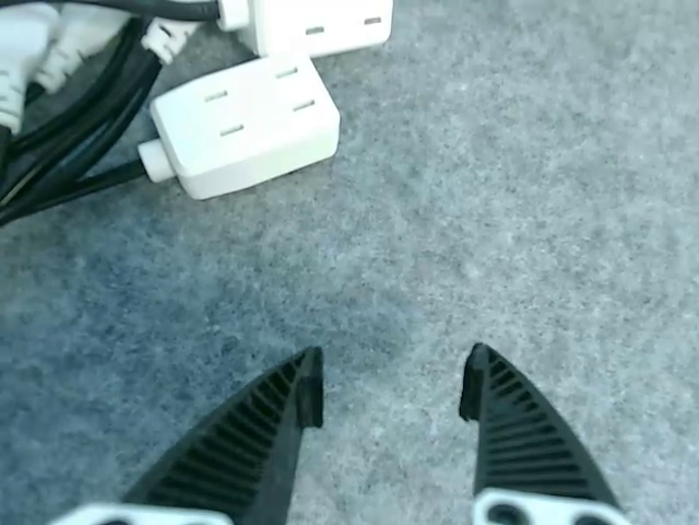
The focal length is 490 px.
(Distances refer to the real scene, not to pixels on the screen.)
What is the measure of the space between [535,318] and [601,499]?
0.299 feet

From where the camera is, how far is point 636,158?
19.1 centimetres

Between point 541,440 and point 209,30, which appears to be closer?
point 541,440

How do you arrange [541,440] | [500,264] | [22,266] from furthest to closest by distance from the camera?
[500,264], [22,266], [541,440]

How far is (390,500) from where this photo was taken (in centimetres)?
14.1

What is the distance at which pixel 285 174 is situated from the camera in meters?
0.159

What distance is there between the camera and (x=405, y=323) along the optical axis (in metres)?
0.155

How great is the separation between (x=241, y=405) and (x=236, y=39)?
127 millimetres

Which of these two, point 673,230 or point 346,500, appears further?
point 673,230

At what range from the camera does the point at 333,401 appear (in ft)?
0.474

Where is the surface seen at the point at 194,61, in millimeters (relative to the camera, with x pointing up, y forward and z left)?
(67, 164, 56)

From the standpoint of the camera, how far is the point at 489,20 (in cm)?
19.3

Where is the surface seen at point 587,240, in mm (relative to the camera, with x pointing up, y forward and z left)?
(8, 177, -80)

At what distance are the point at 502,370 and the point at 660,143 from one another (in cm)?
13.6

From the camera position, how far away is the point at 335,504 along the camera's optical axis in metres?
0.138

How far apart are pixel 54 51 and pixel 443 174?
12.6 centimetres

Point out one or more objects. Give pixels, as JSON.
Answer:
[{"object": "bundled black cords", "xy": [66, 141]}]

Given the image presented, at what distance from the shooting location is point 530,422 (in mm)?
97
